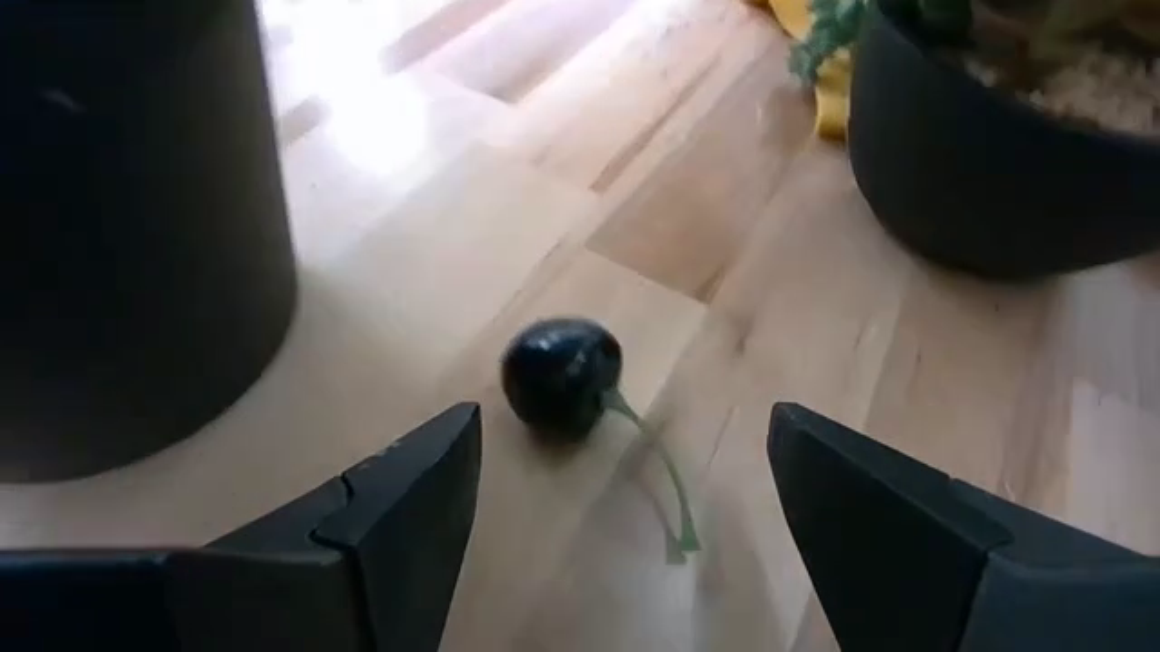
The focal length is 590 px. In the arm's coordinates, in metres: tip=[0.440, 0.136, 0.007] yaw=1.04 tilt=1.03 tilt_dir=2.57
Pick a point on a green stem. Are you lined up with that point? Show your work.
Green stem: at (613, 399)
Going straight down, the gripper lands at: (626, 473)
Gap right in the image: about -0.003 m
Gap up in the image: about 0.015 m
Image right, in the arm's axes = (cos(yaw), sin(yaw)) = (cos(1.04), sin(1.04)) = (0.506, 0.862)
Image up, in the arm's axes = (-sin(yaw), cos(yaw)) = (-0.862, 0.506)
Move = gap right * image right + gap up * image up = -0.003 * (0.506, 0.862) + 0.015 * (-0.862, 0.506) = (-0.014, 0.005) m
New position = tip + move = (0.440, 0.136) + (-0.014, 0.005) = (0.426, 0.141) m
Length of the move = sqrt((-0.014)^2 + 0.005^2) = 0.015 m
Lined up (within 0.02 m)? 0.015 < 0.02, so yes
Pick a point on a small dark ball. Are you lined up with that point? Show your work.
Small dark ball: at (562, 359)
Going straight down, the gripper lands at: (626, 473)
Gap right in the image: about -0.014 m
Gap up in the image: about 0.015 m
Image right, in the arm's axes = (cos(yaw), sin(yaw)) = (cos(1.04), sin(1.04)) = (0.506, 0.862)
Image up, in the arm's axes = (-sin(yaw), cos(yaw)) = (-0.862, 0.506)
Move = gap right * image right + gap up * image up = -0.014 * (0.506, 0.862) + 0.015 * (-0.862, 0.506) = (-0.020, -0.004) m
New position = tip + move = (0.440, 0.136) + (-0.020, -0.004) = (0.420, 0.132) m
Length of the move = sqrt((-0.020)^2 + (-0.004)^2) = 0.02040 m
Lined up (within 0.02 m)? 0.02040 >= 0.02, so no
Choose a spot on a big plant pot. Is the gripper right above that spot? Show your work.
Big plant pot: at (1017, 192)
Going straight down, the gripper lands at: (626, 473)
Gap right in the image: about 0.089 m
Gap up in the image: about 0.054 m
Image right, in the arm's axes = (cos(yaw), sin(yaw)) = (cos(1.04), sin(1.04)) = (0.506, 0.862)
Image up, in the arm's axes = (-sin(yaw), cos(yaw)) = (-0.862, 0.506)
Move = gap right * image right + gap up * image up = 0.089 * (0.506, 0.862) + 0.054 * (-0.862, 0.506) = (-0.002, 0.104) m
New position = tip + move = (0.440, 0.136) + (-0.002, 0.104) = (0.438, 0.240) m
Length of the move = sqrt((-0.002)^2 + 0.104^2) = 0.104 m
Lined up (within 0.02 m)? 0.104 >= 0.02, so no
